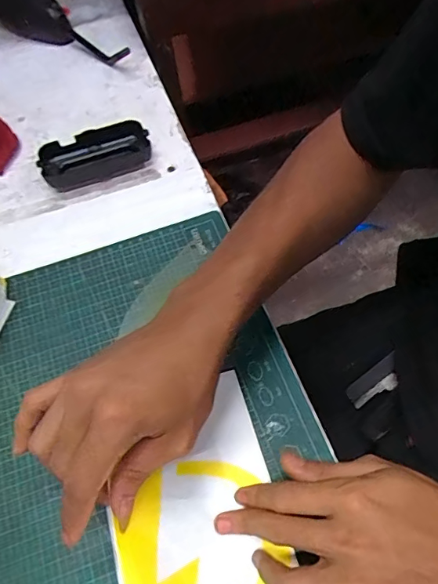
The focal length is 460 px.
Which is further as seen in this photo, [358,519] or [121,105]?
[121,105]

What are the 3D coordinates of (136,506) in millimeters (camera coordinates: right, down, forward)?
(-51, 135, 278)

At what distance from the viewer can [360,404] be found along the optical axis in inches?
17.28

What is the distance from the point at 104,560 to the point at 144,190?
13.64 inches

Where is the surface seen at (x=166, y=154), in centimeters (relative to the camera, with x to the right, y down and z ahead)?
(-5.6, -14.8, 51.7)

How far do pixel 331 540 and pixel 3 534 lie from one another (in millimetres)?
228

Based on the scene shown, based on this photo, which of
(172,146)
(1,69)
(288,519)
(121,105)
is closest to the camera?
(288,519)

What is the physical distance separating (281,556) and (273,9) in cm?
69.0

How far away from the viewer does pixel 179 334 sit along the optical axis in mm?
271

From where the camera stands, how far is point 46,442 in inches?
10.45

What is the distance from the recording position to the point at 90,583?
0.957 feet

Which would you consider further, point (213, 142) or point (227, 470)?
point (213, 142)

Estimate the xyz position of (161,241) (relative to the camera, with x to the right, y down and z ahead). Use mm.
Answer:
(-55, -48, 445)

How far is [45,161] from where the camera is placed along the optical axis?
51.0 centimetres

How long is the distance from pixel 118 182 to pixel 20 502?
0.323 metres

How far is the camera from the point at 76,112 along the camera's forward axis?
23.14 inches

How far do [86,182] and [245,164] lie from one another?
3.357 feet

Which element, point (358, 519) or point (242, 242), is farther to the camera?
point (242, 242)

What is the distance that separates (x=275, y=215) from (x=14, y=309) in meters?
0.255

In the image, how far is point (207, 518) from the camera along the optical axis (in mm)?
303

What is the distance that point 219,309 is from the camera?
0.932 ft

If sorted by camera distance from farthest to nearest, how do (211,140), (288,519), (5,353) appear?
1. (211,140)
2. (5,353)
3. (288,519)

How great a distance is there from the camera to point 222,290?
0.291 meters
